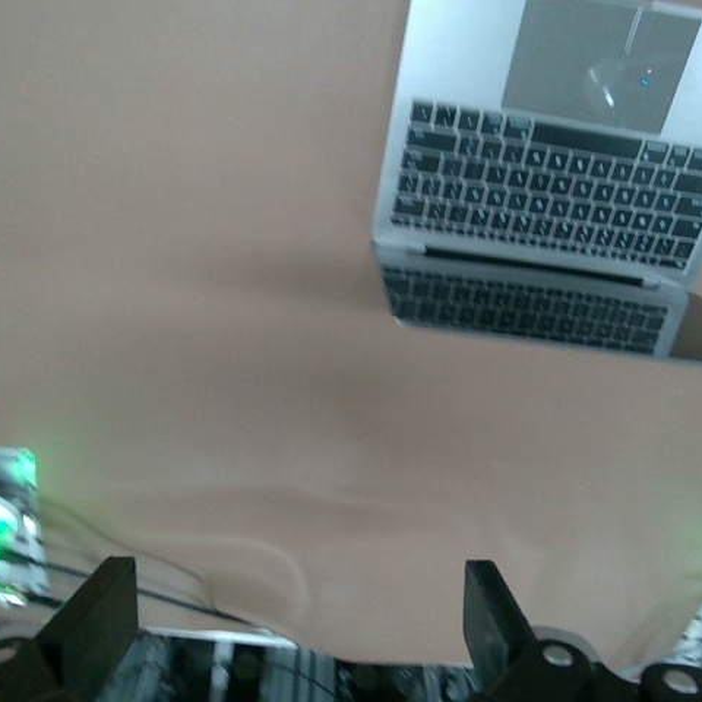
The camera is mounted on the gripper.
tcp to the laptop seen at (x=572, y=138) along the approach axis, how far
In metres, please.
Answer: About 0.314 m.
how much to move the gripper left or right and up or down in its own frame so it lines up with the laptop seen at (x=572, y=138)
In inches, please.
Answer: Right 7.9 in; up 8.4 in.
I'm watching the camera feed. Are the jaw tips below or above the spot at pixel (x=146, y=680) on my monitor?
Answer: Above.
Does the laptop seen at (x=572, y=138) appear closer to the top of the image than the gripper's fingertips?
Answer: Yes.
